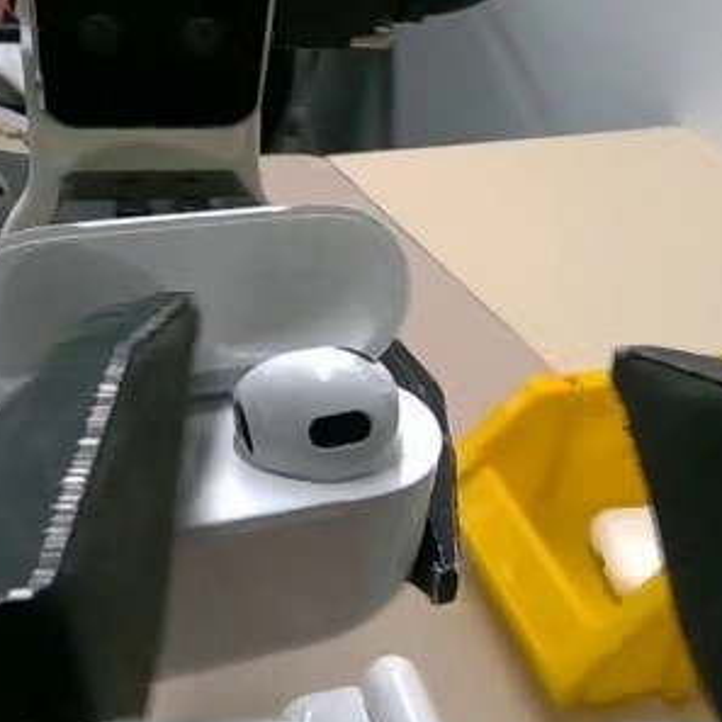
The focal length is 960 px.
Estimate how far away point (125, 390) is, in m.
0.07
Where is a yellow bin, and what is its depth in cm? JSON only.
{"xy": [553, 460], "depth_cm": 39.6}
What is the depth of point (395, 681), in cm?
33.3
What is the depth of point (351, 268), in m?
0.13
